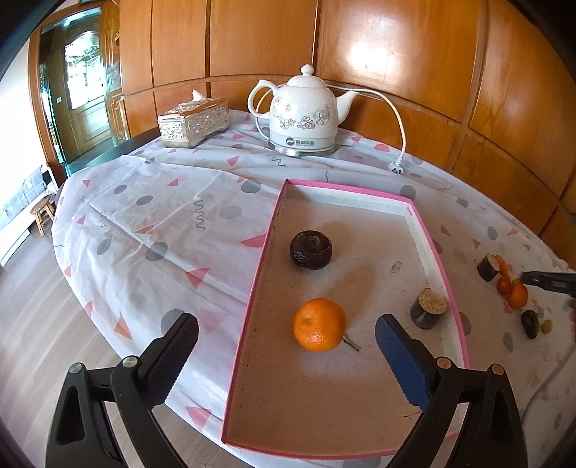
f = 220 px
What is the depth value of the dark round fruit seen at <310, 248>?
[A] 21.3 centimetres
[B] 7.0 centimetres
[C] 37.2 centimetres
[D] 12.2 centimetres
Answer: A
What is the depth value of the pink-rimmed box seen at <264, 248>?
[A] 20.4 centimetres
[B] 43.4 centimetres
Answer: A
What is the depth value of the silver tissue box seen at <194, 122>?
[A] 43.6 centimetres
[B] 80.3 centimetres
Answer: A
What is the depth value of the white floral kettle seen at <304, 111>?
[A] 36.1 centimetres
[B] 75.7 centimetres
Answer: A
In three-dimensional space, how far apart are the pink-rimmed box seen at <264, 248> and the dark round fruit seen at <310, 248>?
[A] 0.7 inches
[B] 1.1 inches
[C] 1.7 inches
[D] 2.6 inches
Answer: C
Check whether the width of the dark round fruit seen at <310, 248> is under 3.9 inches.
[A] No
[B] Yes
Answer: B
